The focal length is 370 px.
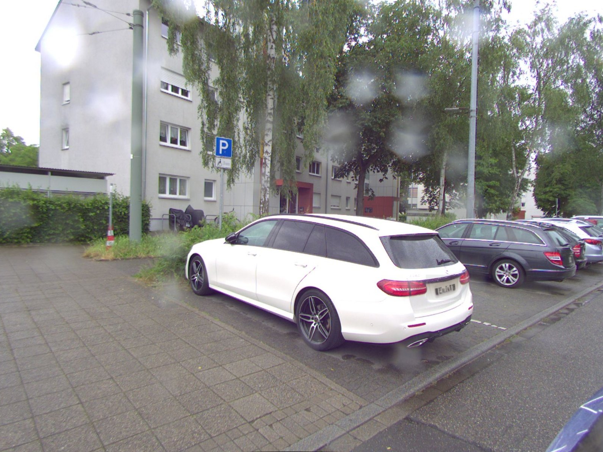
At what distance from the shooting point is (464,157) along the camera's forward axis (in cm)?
2833

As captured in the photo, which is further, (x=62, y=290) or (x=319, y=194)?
(x=319, y=194)

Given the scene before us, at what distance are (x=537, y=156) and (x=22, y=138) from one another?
80.1 metres

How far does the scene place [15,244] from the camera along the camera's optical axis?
1100cm

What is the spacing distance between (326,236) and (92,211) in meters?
10.8

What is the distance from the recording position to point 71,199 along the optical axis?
12136 mm

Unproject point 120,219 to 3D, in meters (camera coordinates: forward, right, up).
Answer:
(13.04, -6.40, 0.24)

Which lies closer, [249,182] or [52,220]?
[52,220]

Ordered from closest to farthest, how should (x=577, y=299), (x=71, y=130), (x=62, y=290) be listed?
(x=62, y=290) → (x=577, y=299) → (x=71, y=130)

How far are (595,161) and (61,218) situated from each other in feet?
123

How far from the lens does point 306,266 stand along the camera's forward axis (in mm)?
4430

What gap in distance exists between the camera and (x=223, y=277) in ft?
19.1

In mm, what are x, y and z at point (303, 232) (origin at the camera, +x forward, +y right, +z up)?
(4776, 19, -79)

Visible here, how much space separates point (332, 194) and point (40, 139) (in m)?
23.0

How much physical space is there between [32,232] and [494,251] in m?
13.0

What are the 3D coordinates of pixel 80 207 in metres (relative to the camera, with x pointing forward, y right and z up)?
(12.11, -7.27, 0.59)

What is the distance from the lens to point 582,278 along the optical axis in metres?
9.81

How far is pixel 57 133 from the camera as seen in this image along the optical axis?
883 inches

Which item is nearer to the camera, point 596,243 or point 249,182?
point 596,243

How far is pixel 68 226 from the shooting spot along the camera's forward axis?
1198 cm

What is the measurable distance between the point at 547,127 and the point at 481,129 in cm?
1429

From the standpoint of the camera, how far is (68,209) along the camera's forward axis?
11.9 m

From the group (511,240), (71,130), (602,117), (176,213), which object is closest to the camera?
(511,240)
